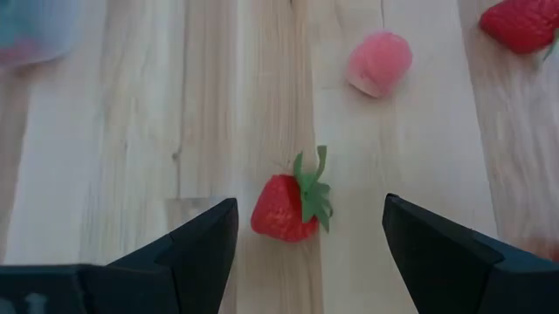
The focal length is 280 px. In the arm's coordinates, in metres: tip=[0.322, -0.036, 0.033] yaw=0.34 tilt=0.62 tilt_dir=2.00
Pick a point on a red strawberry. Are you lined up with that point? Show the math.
Red strawberry: pixel (519, 22)
Going straight down, the gripper lands at: (307, 212)
Offset right in the image: about 0.109 m
Offset up in the image: about 0.093 m
Image right, in the arm's axes = (cos(yaw), sin(yaw)) = (cos(0.34), sin(0.34)) = (0.943, 0.333)
Image up, in the arm's axes = (-sin(yaw), cos(yaw)) = (-0.333, 0.943)
Move = offset right * image right + offset up * image up = 0.109 * (0.943, 0.333) + 0.093 * (-0.333, 0.943) = (0.072, 0.124) m
New position = tip + move = (0.322, -0.036) + (0.072, 0.124) = (0.394, 0.088) m
Length of the move = sqrt(0.072^2 + 0.124^2) = 0.143 m
Lined up (within 0.02 m)? 0.143 >= 0.02, so no
